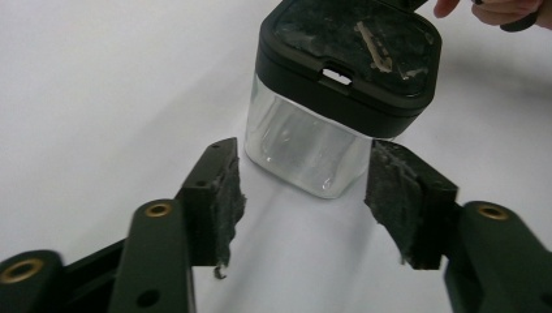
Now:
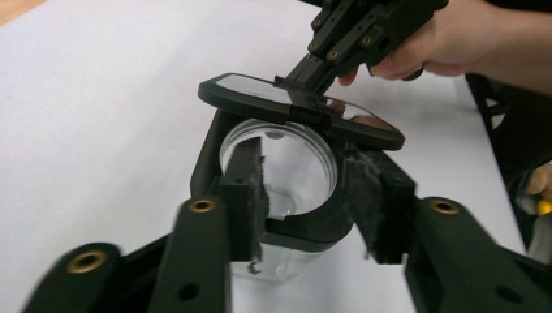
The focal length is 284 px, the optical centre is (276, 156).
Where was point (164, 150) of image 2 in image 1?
[231, 65]
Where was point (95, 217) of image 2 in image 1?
[160, 105]
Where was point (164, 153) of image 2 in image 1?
[231, 67]
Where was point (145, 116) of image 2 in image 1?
[218, 35]
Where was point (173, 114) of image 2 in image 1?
[245, 38]
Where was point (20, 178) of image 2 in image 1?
[105, 62]
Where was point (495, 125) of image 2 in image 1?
out of view
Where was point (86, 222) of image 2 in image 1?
[152, 107]
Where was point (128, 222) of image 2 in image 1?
[188, 115]
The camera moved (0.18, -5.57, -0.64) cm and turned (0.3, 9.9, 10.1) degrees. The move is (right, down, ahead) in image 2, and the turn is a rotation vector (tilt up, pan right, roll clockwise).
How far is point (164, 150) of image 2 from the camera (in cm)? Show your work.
In image 1: (231, 65)
Lens distortion: small
Corrected for the turn = (231, 65) rotated by (-0.3, -9.9, -10.1) degrees = (163, 76)
Disparity in y = 76 − 150 = -74 px
Pixels from centre = 76 − 156 = -80 px
Depth = (focal length × move down − pixels from centre × move ahead) ÷ disparity = (284 × (-5.57) − (-80) × (-0.64)) ÷ (-74) = (-1581.88 − 51.2) ÷ (-74) = -1633.08 ÷ (-74) = 22.1 cm
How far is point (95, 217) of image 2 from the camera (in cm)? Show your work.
In image 1: (160, 105)
Lens distortion: small
Corrected for the turn = (160, 105) rotated by (-0.3, -9.9, -10.1) degrees = (90, 129)
Disparity in y = 129 − 217 = -88 px
Pixels from centre = 129 − 156 = -27 px
Depth = (focal length × move down − pixels from centre × move ahead) ÷ disparity = (284 × (-5.57) − (-27) × (-0.64)) ÷ (-88) = (-1581.88 − 17.28) ÷ (-88) = -1599.16 ÷ (-88) = 18.2 cm
